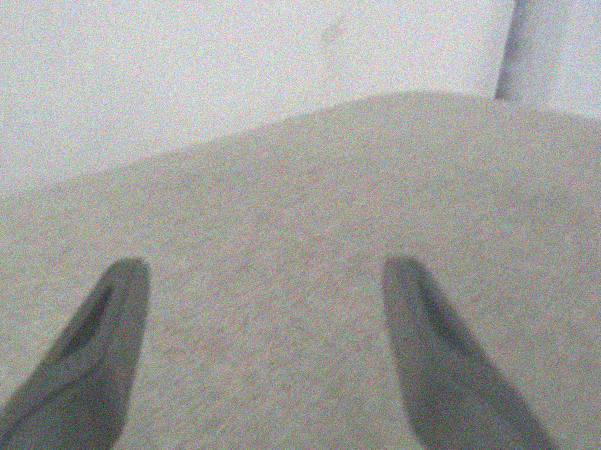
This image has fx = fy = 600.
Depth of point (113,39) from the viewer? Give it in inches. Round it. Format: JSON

{"result_in": 20}

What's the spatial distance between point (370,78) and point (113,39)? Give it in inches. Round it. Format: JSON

{"result_in": 15}

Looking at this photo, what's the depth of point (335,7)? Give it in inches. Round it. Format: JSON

{"result_in": 27}

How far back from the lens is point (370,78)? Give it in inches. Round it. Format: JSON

{"result_in": 31}

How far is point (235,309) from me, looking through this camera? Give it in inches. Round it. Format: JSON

{"result_in": 8}

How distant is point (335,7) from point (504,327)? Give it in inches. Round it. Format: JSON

{"result_in": 23}

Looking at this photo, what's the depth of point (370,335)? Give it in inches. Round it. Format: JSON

{"result_in": 7}

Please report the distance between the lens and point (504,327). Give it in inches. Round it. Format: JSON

{"result_in": 8}

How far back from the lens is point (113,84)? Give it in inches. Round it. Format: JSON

{"result_in": 20}

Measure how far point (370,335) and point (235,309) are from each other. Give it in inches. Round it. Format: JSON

{"result_in": 2}

